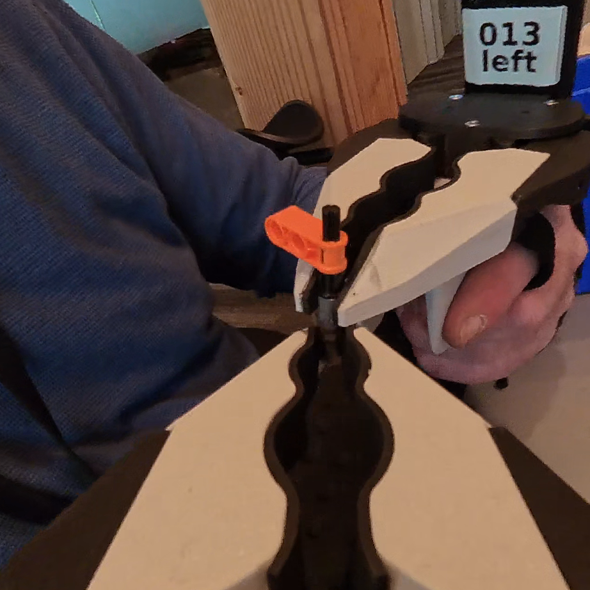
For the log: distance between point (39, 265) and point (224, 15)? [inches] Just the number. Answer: 20.3
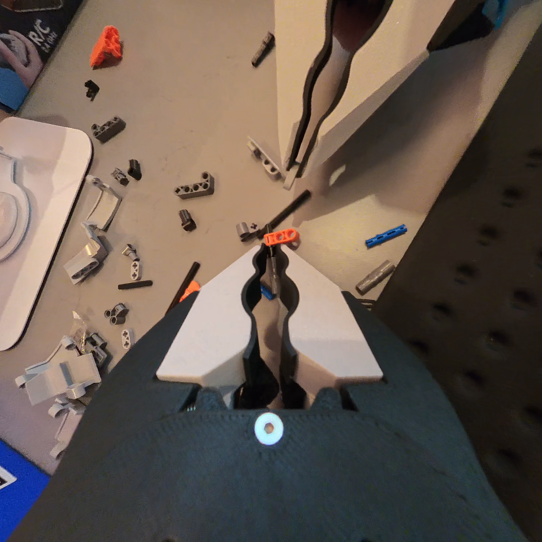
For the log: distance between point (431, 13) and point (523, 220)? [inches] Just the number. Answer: 3.7
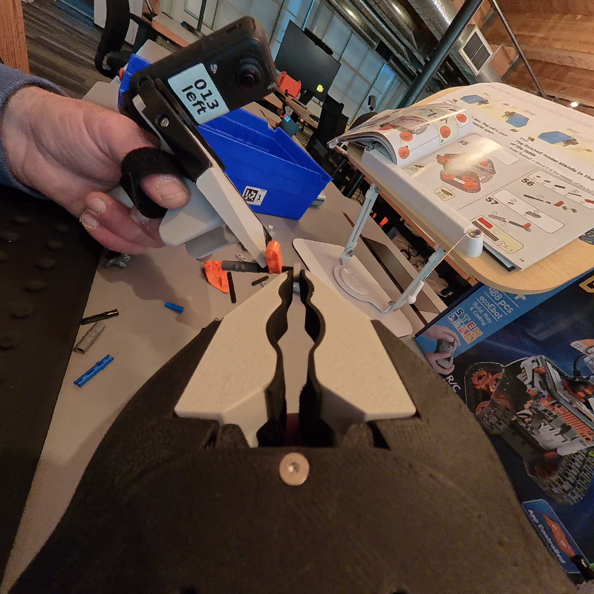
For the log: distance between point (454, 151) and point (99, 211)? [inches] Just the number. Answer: 15.5
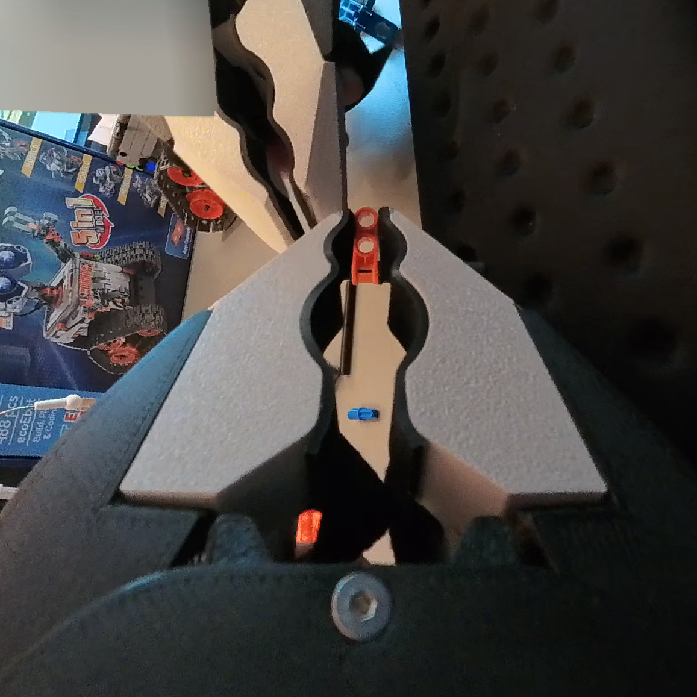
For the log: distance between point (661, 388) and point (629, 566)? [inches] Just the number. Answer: 2.1
